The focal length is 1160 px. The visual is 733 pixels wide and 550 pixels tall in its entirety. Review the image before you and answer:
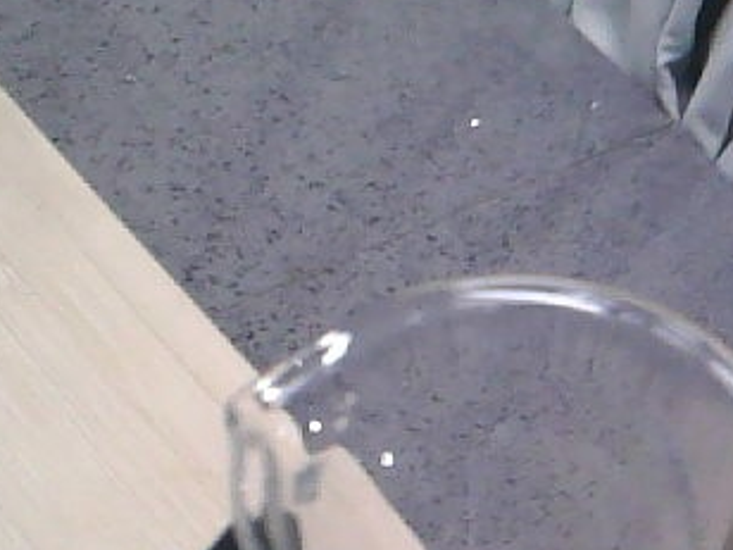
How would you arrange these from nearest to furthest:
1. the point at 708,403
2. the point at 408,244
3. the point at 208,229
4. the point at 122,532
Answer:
the point at 708,403 → the point at 122,532 → the point at 208,229 → the point at 408,244

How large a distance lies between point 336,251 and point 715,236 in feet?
0.674

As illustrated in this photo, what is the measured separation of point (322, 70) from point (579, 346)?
365 millimetres

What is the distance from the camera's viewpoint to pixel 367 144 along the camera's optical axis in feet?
1.460

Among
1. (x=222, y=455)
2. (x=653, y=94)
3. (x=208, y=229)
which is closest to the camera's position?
(x=222, y=455)

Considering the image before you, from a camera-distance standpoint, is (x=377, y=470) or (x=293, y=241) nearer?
(x=377, y=470)

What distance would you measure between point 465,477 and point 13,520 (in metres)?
0.169

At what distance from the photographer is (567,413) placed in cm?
11.4

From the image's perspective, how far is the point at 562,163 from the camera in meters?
0.499

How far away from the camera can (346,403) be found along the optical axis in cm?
11.3

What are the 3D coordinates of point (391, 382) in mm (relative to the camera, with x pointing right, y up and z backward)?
(2, -10, -114)

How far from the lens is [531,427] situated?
0.385 feet

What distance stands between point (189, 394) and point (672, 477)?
0.694 feet

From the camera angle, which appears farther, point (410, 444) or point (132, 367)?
point (132, 367)

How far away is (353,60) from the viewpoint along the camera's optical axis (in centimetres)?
47.9

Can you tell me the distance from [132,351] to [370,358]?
0.205 m

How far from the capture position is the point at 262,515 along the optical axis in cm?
9.7

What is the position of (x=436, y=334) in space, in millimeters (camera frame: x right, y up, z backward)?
(7, -6, -113)

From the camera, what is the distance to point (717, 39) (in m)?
0.542

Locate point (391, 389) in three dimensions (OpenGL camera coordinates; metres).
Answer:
(0.002, -0.011, -0.114)

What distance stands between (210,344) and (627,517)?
8.50 inches

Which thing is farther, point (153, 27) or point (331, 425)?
point (153, 27)

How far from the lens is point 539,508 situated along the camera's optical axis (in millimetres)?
123
